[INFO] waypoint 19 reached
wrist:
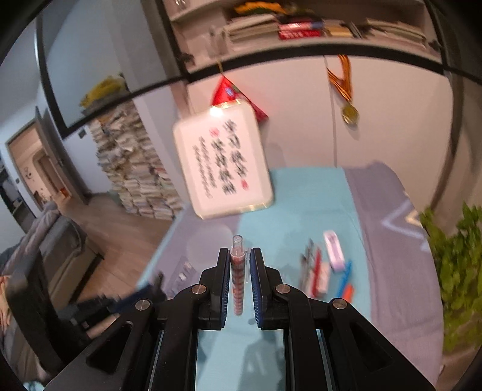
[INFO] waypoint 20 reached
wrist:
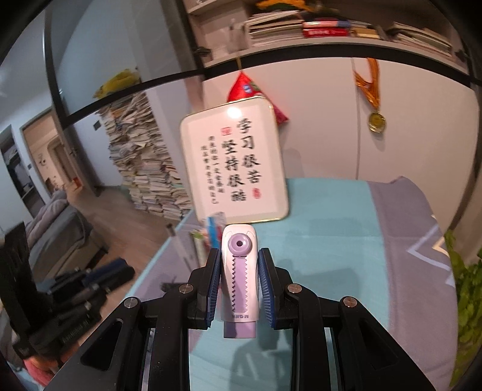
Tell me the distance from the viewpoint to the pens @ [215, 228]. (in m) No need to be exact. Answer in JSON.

{"estimate_m": 0.20}

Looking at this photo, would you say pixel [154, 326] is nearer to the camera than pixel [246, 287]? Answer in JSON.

{"estimate": true}

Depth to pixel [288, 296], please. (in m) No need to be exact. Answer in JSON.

{"estimate_m": 0.07}

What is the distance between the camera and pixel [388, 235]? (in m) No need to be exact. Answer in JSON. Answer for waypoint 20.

{"estimate_m": 0.25}

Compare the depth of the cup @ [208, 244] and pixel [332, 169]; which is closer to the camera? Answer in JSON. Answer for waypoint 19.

{"estimate": "cup @ [208, 244]"}

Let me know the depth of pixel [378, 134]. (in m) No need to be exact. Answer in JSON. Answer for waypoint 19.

{"estimate_m": 0.48}

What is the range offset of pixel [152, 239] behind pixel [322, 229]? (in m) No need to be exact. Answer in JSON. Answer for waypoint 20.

{"estimate_m": 0.93}

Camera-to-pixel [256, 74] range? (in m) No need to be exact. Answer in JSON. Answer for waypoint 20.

{"estimate_m": 0.47}

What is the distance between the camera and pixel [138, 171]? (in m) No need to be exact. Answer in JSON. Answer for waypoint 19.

{"estimate_m": 1.11}

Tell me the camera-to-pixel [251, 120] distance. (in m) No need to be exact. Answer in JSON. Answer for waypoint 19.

{"estimate_m": 0.37}

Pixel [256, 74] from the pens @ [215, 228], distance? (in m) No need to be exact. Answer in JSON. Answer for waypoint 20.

{"estimate_m": 0.52}

